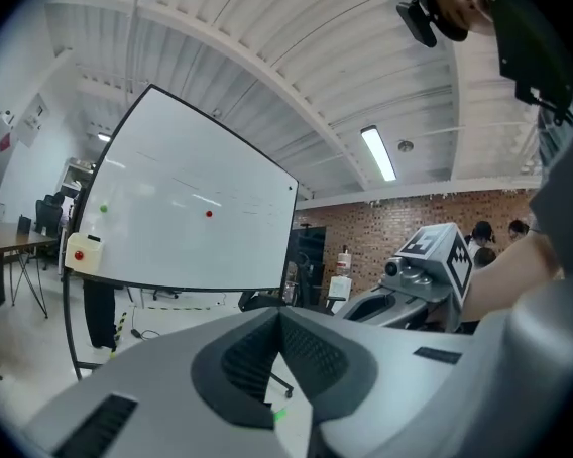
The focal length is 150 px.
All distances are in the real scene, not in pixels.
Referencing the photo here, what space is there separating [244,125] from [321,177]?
209.5cm

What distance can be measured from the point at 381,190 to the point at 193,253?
364.8 centimetres

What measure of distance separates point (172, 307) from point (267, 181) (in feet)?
7.565

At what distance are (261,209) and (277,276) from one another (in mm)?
528

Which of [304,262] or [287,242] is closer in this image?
[287,242]

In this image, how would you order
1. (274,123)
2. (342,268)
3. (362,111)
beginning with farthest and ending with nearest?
1. (342,268)
2. (274,123)
3. (362,111)

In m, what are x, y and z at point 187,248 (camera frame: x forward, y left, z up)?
(0.645, 0.473, -0.095)

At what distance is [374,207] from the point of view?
3.090 m

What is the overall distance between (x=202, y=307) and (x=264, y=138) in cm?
313.4

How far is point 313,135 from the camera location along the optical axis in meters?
2.310

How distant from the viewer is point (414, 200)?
100.68 inches

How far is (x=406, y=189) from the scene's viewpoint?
2.709 meters

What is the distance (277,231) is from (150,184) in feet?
2.760

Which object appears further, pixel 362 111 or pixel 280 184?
pixel 362 111

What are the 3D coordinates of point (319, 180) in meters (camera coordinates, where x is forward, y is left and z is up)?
(3.734, -0.834, 1.239)

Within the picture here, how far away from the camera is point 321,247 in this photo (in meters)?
2.848

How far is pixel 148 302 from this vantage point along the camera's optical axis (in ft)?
5.398

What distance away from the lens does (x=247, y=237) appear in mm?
925

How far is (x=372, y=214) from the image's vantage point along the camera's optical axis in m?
3.093

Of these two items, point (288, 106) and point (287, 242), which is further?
point (288, 106)

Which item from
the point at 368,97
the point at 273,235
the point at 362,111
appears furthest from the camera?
the point at 362,111

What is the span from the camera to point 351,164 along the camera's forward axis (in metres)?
2.605

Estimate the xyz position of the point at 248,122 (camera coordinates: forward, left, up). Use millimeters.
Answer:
(2153, 605, 1744)
